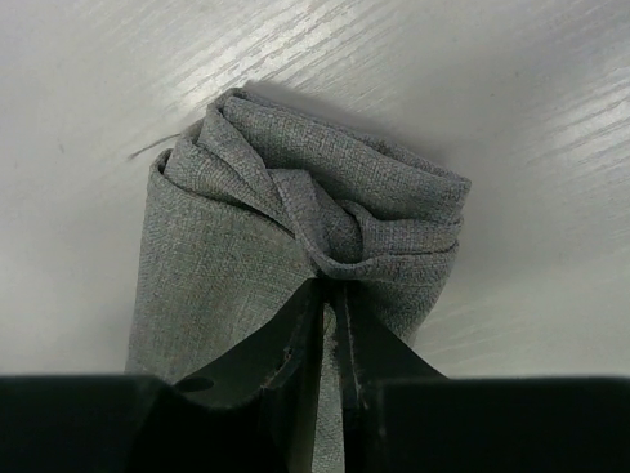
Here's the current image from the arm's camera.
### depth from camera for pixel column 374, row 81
It's about 0.133 m away.

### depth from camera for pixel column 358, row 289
It's about 0.134 m away.

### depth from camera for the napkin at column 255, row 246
It's about 0.150 m away.

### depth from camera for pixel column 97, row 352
It's about 0.207 m away.

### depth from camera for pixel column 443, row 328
It's about 0.162 m away.

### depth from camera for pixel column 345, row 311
It's about 0.116 m away.

